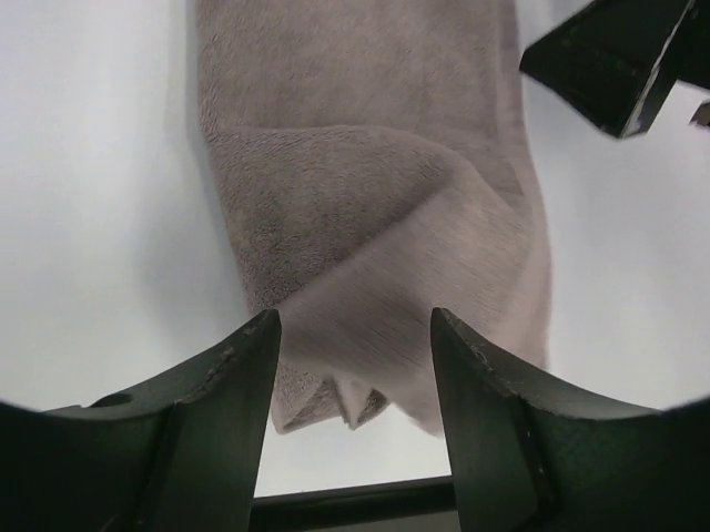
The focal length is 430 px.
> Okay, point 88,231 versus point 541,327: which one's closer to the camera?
Point 88,231
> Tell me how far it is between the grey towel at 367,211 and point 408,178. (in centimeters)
2.7 cm
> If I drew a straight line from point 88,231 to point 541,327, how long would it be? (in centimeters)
27.5 cm
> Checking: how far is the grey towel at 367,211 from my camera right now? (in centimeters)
22.0 cm
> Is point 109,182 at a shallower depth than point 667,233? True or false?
True
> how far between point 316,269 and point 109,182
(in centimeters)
12.0 cm
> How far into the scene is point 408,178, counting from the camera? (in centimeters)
22.4 cm
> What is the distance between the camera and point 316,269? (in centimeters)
21.6 cm
